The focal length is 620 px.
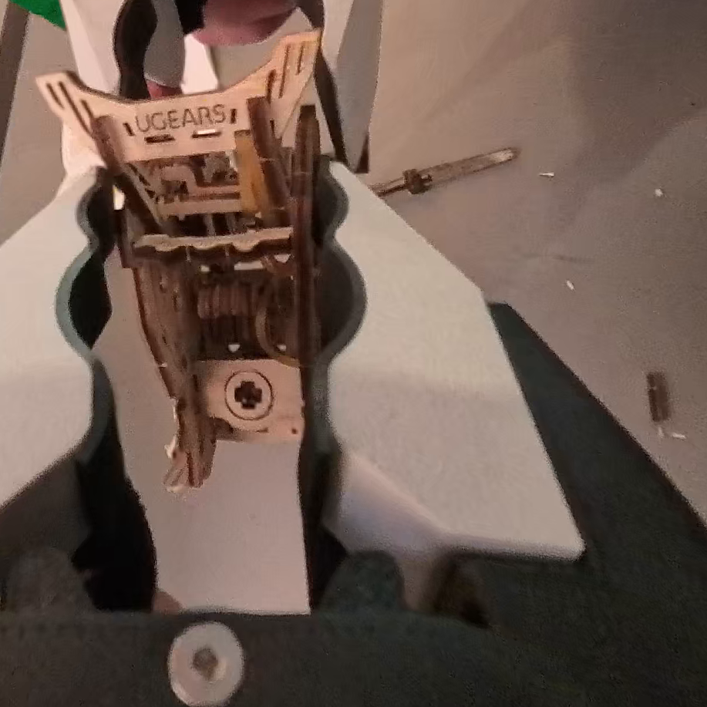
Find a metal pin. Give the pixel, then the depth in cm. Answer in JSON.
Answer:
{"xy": [445, 170], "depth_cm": 35.1}

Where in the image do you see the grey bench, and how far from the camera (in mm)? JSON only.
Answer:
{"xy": [594, 134], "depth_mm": 330}

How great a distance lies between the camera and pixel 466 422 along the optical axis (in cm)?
8.2

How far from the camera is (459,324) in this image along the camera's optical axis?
94mm

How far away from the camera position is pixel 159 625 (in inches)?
2.15

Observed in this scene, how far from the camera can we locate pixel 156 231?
5.00 inches

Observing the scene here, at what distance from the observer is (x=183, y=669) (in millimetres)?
54

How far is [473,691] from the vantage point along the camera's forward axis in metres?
0.057

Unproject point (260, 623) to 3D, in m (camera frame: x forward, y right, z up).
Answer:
(0.057, -0.009, -0.022)

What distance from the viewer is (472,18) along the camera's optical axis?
366 millimetres

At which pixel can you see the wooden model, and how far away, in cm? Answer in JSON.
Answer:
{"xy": [217, 254], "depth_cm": 12.7}

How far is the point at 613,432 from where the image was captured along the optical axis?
8.5 cm
